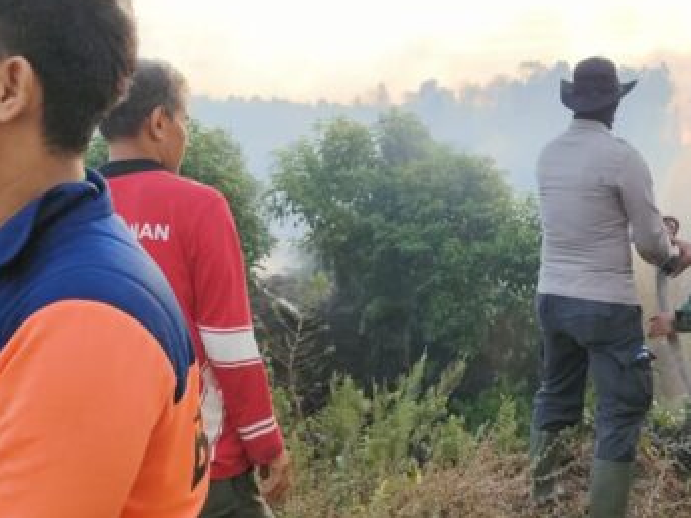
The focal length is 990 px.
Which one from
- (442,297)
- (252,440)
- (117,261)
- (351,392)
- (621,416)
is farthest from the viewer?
(442,297)

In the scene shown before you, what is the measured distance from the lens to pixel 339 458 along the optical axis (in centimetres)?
474

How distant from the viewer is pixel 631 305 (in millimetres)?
4633

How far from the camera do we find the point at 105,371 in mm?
1150

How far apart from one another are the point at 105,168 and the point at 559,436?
2969 mm

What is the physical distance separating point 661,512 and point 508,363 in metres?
18.5

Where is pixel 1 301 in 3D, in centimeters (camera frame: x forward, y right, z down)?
(126, -41, 5)

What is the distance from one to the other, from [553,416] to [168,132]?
2851 mm

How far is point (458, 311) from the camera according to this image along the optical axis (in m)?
22.4

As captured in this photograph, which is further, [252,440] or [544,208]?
[544,208]

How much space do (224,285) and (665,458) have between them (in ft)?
11.7

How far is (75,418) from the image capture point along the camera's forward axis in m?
1.13

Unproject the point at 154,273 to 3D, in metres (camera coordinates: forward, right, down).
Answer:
(1.34, -0.25, 0.02)

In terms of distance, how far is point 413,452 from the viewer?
695 centimetres

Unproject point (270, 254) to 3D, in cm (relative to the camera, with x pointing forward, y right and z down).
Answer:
(2192, -158, -8)

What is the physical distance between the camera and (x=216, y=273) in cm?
278

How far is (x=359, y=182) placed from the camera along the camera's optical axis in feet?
82.8

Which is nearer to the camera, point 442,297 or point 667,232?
point 667,232

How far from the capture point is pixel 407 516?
387 cm

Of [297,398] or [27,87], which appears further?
[297,398]

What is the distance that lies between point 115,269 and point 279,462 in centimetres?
169

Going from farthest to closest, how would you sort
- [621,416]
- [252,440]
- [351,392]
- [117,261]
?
1. [351,392]
2. [621,416]
3. [252,440]
4. [117,261]

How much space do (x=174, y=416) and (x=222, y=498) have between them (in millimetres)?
1639
